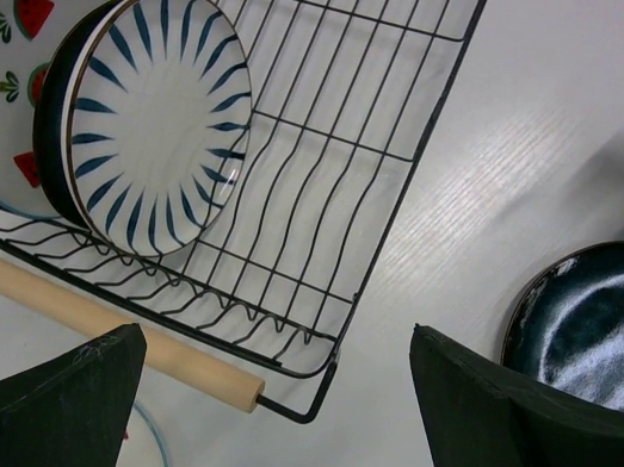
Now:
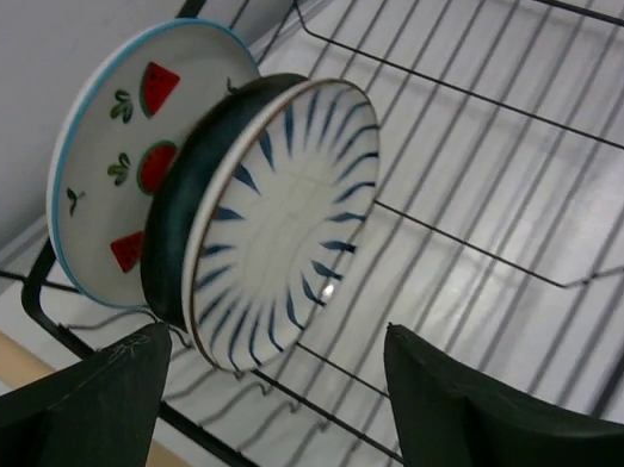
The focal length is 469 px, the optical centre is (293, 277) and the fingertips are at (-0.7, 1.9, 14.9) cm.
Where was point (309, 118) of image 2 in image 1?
[164, 26]
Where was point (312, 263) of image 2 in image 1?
[203, 169]
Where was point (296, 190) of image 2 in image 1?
[167, 94]
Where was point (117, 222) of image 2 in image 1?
[17, 137]
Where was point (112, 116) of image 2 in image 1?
out of view
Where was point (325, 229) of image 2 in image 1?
[208, 136]
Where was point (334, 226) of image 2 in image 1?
[218, 134]
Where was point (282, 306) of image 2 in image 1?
[178, 207]
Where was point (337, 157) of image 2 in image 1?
[205, 68]
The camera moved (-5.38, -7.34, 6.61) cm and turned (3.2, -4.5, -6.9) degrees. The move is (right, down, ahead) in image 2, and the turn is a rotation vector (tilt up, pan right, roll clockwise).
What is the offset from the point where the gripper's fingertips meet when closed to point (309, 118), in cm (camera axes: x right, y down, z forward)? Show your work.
In image 1: (164, 26)
Lens distortion: small
With the camera's turn undone = (164, 26) rotated by (-3.2, 4.5, 6.9) degrees = (234, 51)
Disparity in x = 234 − 309 = -75 px
Pixels from centre = 234 − 293 = -59 px
Depth = (focal length × move right − pixels from centre × move ahead) / disparity = (469 × (-5.38) − (-59) × 6.61) / (-75) = (-2523.22 − (-389.99)) / (-75) = -2133.23 / (-75) = 28.4 cm
Right of the camera = (x − centre x) × depth / focal length = (309 − 293) × 28.4 / 469 = 1.0 cm
Down from the camera = (y − centre y) × depth / focal length = (118 − 277) × 28.4 / 469 = -9.6 cm
Offset = (right, down, depth) − fingertips = (1.0, -9.6, 28.4) − (-0.7, 1.9, 14.9) = (1.7, -11.5, 13.5) cm
Would closing now pinch that exact spot? no
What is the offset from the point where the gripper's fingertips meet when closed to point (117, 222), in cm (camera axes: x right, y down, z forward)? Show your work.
In image 1: (17, 137)
Lens distortion: small
With the camera's turn undone = (17, 137) rotated by (-3.2, 4.5, 6.9) degrees = (84, 142)
Disparity in y = 142 − 222 = -80 px
Pixels from centre = 142 − 277 = -135 px
Depth = (focal length × move down − pixels from centre × move ahead) / disparity = (469 × (-7.34) − (-135) × 6.61) / (-80) = (-3442.46 − (-892.35)) / (-80) = -2550.11 / (-80) = 31.9 cm
Right of the camera = (x − centre x) × depth / focal length = (117 − 293) × 31.9 / 469 = -12.0 cm
Down from the camera = (y − centre y) × depth / focal length = (222 − 277) × 31.9 / 469 = -3.7 cm
Offset = (right, down, depth) − fingertips = (-12.0, -3.7, 31.9) − (-0.7, 1.9, 14.9) = (-11.3, -5.6, 17.0) cm
Would closing now pinch that exact spot? no
